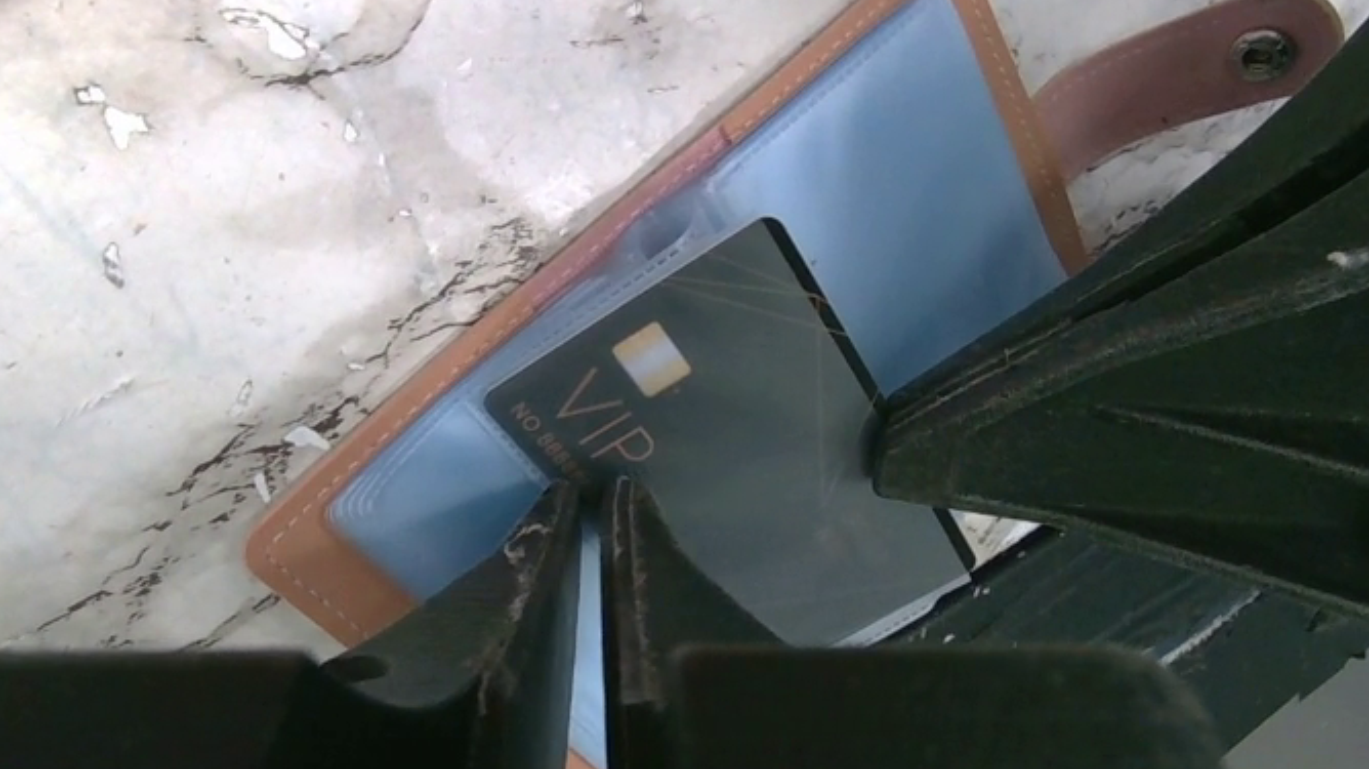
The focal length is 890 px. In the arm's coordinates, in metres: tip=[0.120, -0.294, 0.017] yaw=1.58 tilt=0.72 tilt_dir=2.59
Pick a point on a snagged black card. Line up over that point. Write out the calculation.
Snagged black card: at (699, 396)
Going straight down, the gripper lands at: (577, 483)
Offset right in the image ≈ 0.015 m
Offset up in the image ≈ 0.019 m
Image right, in the arm's axes = (cos(yaw), sin(yaw)) = (cos(1.58), sin(1.58)) = (-0.009, 1.000)
Image up, in the arm's axes = (-sin(yaw), cos(yaw)) = (-1.000, -0.009)
Move = offset right × image right + offset up × image up = 0.015 × (-0.009, 1.000) + 0.019 × (-1.000, -0.009) = (-0.019, 0.015) m
Target = tip + move = (0.120, -0.294) + (-0.019, 0.015) = (0.101, -0.279) m
Distance to move = √((-0.019)² + 0.015²) = 0.024 m
Lined up before the move (within 0.02 m)? 0.024 ≥ 0.02, so no
